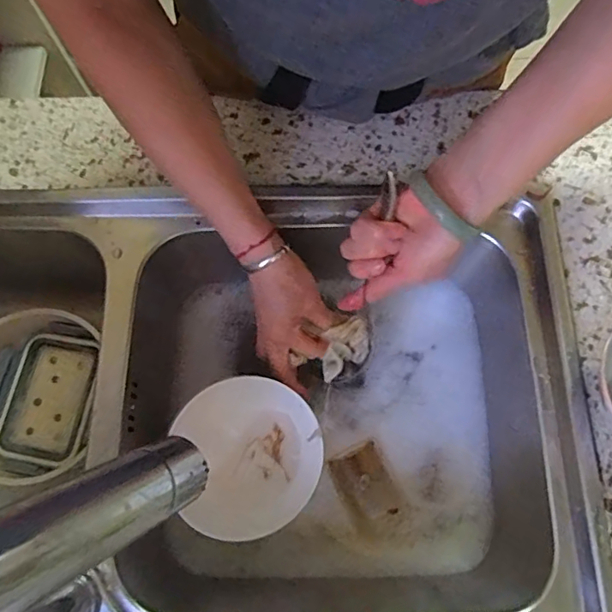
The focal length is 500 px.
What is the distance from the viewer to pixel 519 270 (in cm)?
46.4

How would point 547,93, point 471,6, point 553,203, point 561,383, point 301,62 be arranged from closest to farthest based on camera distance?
point 471,6 → point 547,93 → point 301,62 → point 561,383 → point 553,203

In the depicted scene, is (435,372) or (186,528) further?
(435,372)

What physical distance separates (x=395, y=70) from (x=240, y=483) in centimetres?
41.0

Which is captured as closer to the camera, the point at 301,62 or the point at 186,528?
the point at 301,62

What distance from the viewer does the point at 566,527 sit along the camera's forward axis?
0.40m

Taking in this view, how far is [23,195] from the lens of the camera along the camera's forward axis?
0.48m

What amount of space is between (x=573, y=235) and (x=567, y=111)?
0.17m

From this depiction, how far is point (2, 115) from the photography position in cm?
50.6

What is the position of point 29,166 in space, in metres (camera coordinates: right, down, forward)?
(-0.270, -0.136, 0.490)

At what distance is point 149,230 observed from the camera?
0.47m

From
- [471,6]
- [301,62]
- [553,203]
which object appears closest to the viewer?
[471,6]

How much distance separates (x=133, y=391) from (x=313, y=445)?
0.18 meters

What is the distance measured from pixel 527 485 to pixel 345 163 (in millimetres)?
340

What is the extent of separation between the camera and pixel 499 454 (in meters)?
0.51

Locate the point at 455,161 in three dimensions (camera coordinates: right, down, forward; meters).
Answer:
(0.104, -0.101, 0.349)

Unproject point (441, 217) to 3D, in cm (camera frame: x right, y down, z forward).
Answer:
(9.2, -6.1, 34.3)

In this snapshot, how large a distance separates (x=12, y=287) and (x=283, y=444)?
42.0 centimetres

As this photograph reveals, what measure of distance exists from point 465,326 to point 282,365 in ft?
0.71

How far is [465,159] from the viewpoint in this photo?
0.35 metres

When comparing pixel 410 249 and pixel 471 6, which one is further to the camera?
pixel 410 249

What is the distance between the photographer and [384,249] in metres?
0.39

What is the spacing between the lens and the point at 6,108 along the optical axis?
51.0 centimetres
